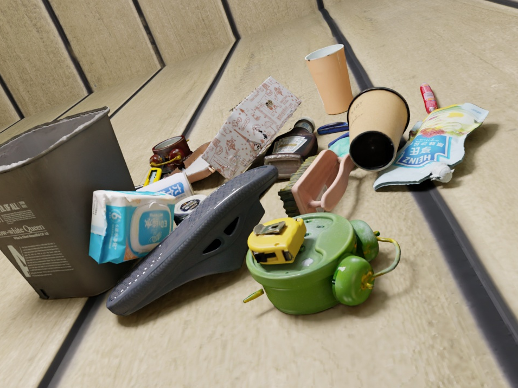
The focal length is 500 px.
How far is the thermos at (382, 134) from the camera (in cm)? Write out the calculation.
Opposite edges: (377, 87), (377, 171)
Actual size across the line of sight ≈ 12.1 cm
Apparent size = 171 - 87 = 84 px
Depth = focal length · actual size / apparent size = 500 · 12.1 / 84 = 72.0 cm
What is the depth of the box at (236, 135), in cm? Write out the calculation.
Opposite edges: (276, 80), (189, 176)
Actual size across the line of sight ≈ 24.0 cm
Apparent size = √((276 - 189)² + (176 - 80)²) = 130 px
Depth = focal length · actual size / apparent size = 500 · 24.0 / 130 = 92.3 cm
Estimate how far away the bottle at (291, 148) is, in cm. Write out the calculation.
Opposite edges: (265, 164), (313, 120)
Actual size across the line of sight ≈ 11.4 cm
Apparent size = √((313 - 265)² + (164 - 120)²) = 65 px
Depth = focal length · actual size / apparent size = 500 · 11.4 / 65 = 87.7 cm
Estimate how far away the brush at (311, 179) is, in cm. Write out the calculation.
Opposite edges: (347, 154), (292, 216)
Actual size across the line of sight ≈ 11.3 cm
Apparent size = √((347 - 292)² + (216 - 154)²) = 83 px
Depth = focal length · actual size / apparent size = 500 · 11.3 / 83 = 68.1 cm
